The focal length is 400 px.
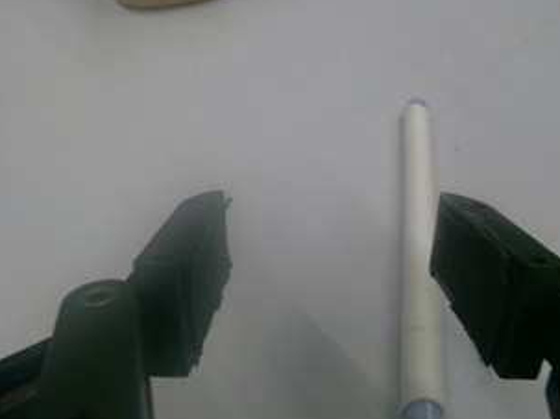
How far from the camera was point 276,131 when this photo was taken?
191 mm

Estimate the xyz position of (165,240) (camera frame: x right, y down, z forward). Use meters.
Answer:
(-0.022, 0.006, 0.079)

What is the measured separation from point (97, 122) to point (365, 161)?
0.413 ft

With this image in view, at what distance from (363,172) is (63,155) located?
5.16 inches

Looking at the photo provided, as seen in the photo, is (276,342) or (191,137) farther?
(191,137)

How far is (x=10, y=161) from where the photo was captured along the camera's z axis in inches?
6.91

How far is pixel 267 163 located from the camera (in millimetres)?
180

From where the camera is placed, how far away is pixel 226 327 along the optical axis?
13.6 centimetres

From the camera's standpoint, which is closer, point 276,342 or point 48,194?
point 276,342

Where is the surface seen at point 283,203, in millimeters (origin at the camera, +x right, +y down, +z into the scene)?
(2, -2, 167)

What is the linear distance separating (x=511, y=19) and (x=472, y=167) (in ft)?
0.496

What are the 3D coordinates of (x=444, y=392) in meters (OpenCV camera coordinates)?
(0.053, 0.059, 0.125)

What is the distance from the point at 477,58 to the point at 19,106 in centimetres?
24.9

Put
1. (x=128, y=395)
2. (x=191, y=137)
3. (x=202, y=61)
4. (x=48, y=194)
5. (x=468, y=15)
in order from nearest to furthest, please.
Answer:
(x=128, y=395) < (x=48, y=194) < (x=191, y=137) < (x=202, y=61) < (x=468, y=15)

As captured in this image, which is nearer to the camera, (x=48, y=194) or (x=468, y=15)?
(x=48, y=194)

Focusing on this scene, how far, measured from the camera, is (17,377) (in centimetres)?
6.4

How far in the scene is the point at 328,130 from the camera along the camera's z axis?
0.633ft

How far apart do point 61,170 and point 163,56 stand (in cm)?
8.8

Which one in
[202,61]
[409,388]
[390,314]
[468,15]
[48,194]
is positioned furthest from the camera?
[468,15]

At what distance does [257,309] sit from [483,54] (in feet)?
0.682

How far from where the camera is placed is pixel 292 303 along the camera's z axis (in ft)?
0.465

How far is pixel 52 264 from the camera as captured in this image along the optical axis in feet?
0.485

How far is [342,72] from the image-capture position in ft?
0.722
